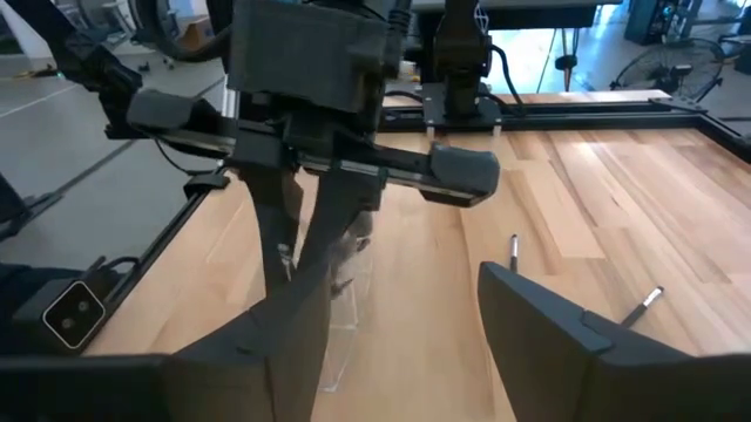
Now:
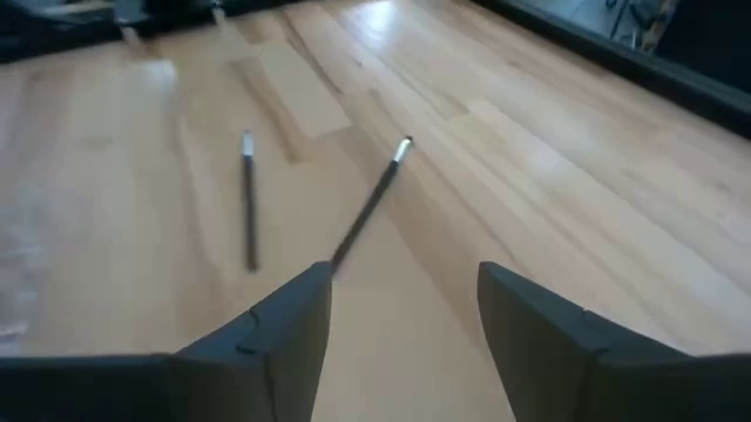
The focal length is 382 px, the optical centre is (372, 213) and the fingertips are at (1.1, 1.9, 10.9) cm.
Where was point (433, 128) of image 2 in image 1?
[687, 285]
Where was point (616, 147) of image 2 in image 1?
out of view
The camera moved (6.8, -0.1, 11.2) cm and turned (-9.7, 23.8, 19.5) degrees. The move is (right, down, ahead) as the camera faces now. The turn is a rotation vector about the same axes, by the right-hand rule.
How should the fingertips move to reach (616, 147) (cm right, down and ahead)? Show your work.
Same point in image 1: out of view, so can't triangulate
Depth: about 28.8 cm
Right of the camera: about 18.6 cm
Down from the camera: about -5.1 cm
From the fingertips = (right, down, depth) - fingertips = (18.6, -5.1, 28.8) - (1.1, 1.9, 10.9) = (17.5, -7.0, 17.9) cm
Between the fingers? no
